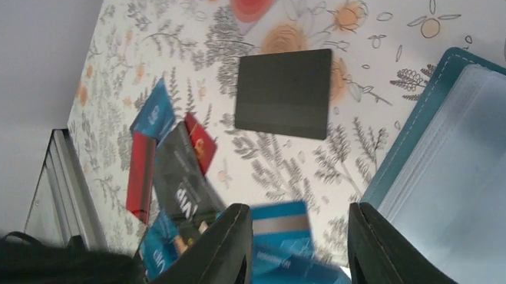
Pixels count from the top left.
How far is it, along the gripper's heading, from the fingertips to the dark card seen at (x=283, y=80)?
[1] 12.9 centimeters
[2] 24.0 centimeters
1
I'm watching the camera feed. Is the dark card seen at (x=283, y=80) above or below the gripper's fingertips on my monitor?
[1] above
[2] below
1
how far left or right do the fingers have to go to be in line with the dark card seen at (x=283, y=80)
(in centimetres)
1.5 centimeters to the left
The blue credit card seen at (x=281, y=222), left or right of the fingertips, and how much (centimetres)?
1.5 centimeters to the left
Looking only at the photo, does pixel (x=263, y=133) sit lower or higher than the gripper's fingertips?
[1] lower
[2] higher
2
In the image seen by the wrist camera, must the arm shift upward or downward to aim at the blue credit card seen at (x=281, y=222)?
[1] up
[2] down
2
